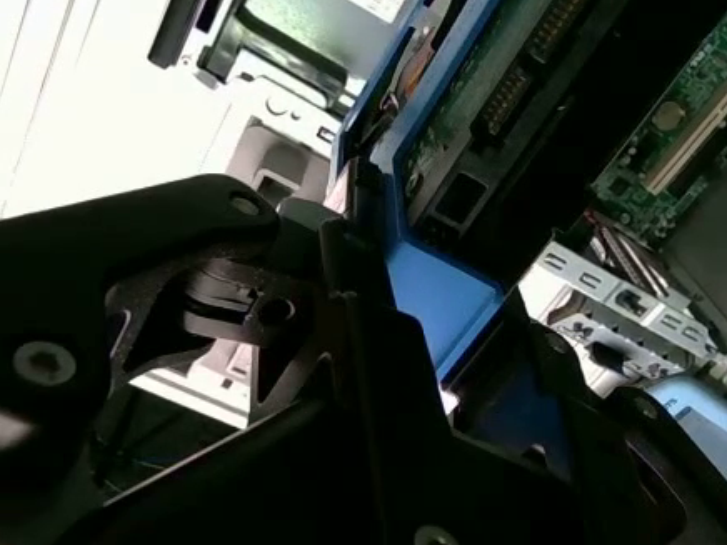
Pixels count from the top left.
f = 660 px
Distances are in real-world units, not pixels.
Measure the straight-line distance from the spot at (120, 367) to the spot at (506, 424). about 2.6 inches
Tell me if the spot at (506, 424) is farther away than the spot at (486, 44). no
Which is farther away in this picture, the spot at (120, 367) or the spot at (110, 77)? the spot at (110, 77)
